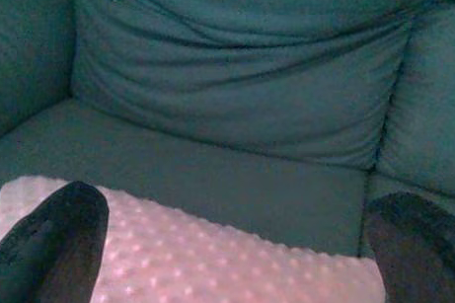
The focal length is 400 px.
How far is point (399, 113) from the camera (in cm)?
53.5
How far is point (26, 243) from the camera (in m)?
0.069
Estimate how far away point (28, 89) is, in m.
0.614
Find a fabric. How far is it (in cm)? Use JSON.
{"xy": [253, 52], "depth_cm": 52.6}
